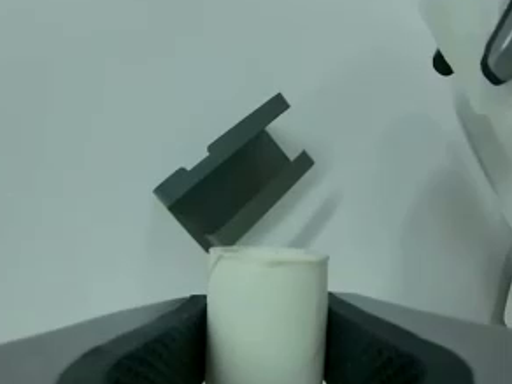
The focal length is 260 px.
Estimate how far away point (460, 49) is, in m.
0.15
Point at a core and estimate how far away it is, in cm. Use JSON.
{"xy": [263, 320], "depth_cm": 9.3}
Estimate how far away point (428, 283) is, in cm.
44.9
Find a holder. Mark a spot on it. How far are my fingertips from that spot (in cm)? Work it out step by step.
Where the fingertips would meet: pixel (281, 288), depth ≈ 11.0 cm
Holder: pixel (234, 172), depth ≈ 34.8 cm
Ahead = object depth - fingertip depth = 34.8 - 11.0 = 23.8 cm
Right of the fingertips ≈ -4.7 cm
Down from the fingertips ≈ -4.6 cm
Total distance = √(ahead² + right² + down²) = √(23.8² + (-4.7)² + (-4.6)²) = 24.7 cm
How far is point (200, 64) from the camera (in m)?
0.36
